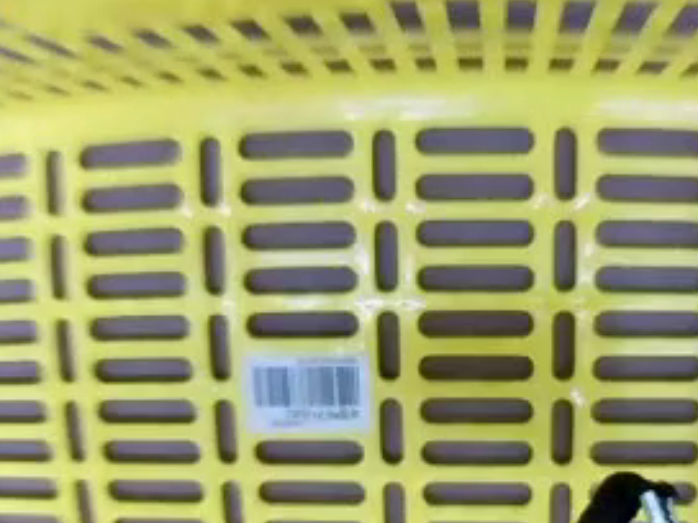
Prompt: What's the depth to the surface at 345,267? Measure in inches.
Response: 11 inches

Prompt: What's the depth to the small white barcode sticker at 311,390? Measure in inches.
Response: 11 inches

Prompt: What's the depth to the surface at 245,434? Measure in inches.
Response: 12 inches

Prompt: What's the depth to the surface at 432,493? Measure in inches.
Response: 11 inches

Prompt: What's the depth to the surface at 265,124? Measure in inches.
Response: 11 inches

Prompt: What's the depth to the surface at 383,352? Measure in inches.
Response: 11 inches

